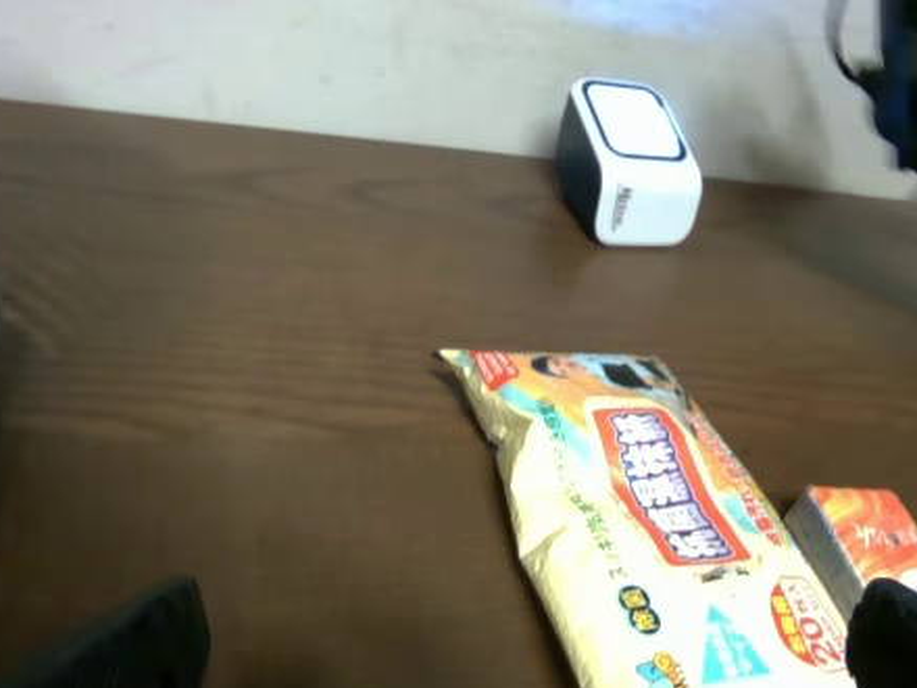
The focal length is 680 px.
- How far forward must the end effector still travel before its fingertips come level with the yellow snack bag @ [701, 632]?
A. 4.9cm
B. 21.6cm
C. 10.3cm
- C
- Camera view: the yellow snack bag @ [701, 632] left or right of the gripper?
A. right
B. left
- A
